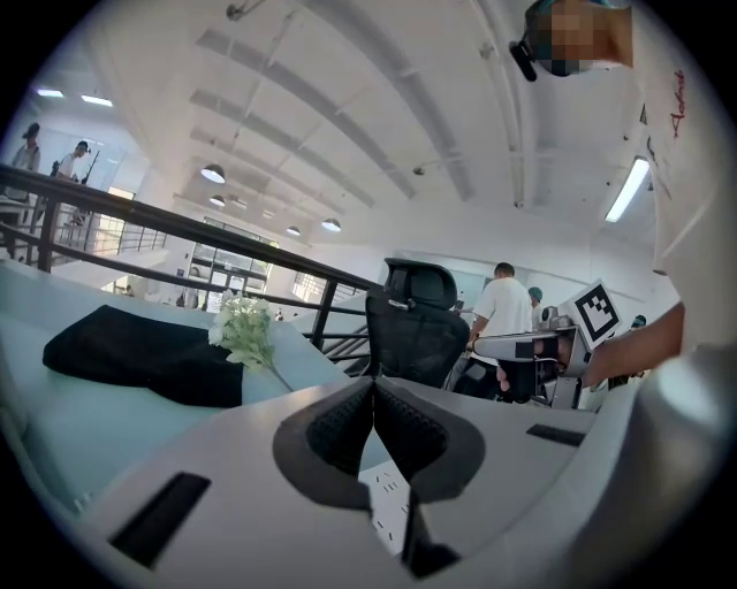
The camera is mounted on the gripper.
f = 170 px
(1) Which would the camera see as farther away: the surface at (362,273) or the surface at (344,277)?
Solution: surface at (362,273)
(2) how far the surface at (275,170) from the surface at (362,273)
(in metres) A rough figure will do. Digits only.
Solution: 3.8
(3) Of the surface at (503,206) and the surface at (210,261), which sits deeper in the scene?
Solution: surface at (210,261)
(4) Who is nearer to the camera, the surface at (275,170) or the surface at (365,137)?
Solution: surface at (365,137)
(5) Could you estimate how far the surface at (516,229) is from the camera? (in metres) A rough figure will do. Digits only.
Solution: 2.7
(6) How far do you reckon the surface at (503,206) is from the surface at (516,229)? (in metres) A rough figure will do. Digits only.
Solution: 0.6
